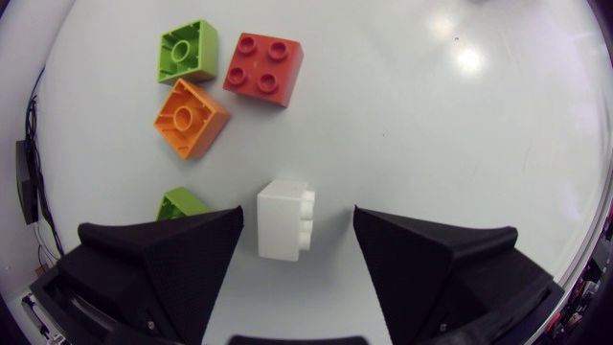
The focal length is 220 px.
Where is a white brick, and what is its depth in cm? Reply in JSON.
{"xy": [285, 220], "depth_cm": 9.1}
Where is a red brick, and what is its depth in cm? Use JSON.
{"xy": [263, 70], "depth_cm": 9.5}
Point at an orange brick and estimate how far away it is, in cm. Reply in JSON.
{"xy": [190, 117], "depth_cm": 10.9}
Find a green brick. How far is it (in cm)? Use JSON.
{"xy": [188, 51], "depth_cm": 9.7}
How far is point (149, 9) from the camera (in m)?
0.120
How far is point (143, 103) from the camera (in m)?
0.129
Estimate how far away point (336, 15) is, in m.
0.105
